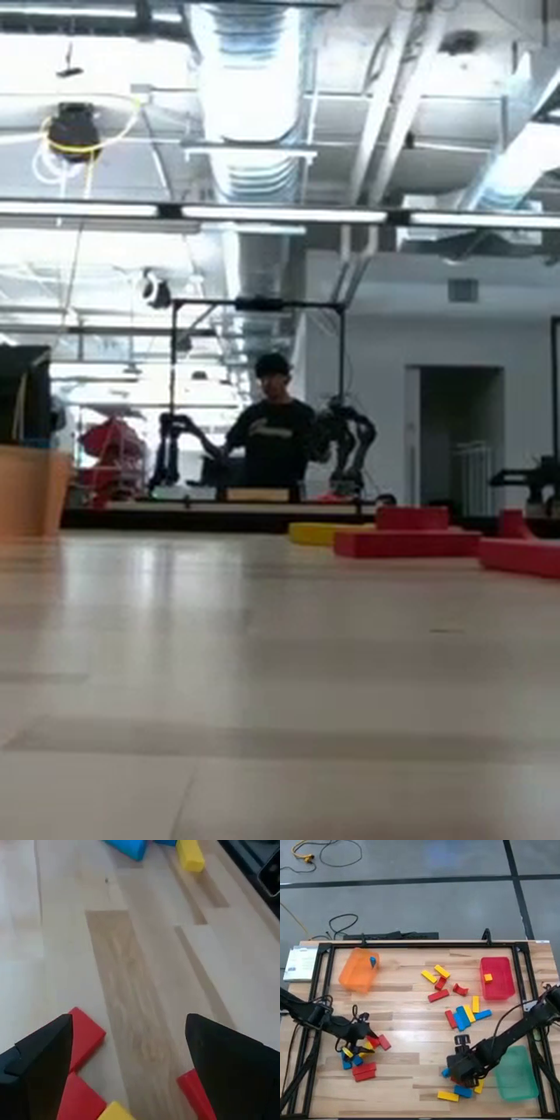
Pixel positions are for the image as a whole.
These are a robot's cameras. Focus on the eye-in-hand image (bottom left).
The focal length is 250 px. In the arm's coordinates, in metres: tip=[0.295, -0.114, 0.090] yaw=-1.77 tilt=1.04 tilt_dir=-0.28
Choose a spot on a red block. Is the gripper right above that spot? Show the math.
Red block: at (83, 1036)
Going straight down, the gripper lands at: (107, 1083)
Error right in the picture ~ -0.018 m
Error up in the picture ~ 0.025 m
Picture right, in the arm's axes = (cos(yaw), sin(yaw)) = (cos(-1.77), sin(-1.77)) = (-0.198, -0.980)
Picture up, in the arm's axes = (-sin(yaw), cos(yaw)) = (0.980, -0.198)
Move = error right * picture right + error up * picture up = -0.018 * (-0.198, -0.980) + 0.025 * (0.980, -0.198) = (0.028, 0.013) m
New position = tip + move = (0.295, -0.114) + (0.028, 0.013) = (0.323, -0.101) m
Distance to move = sqrt(0.028**2 + 0.013**2) = 0.031 m
Lined up (within 0.02 m)? 0.031 >= 0.02, so no
